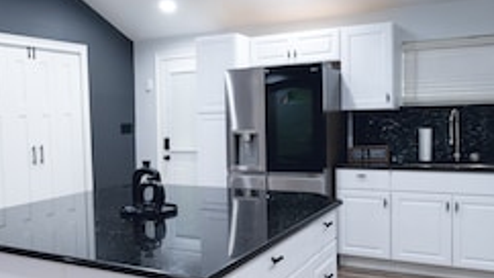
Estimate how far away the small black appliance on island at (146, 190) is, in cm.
244.6
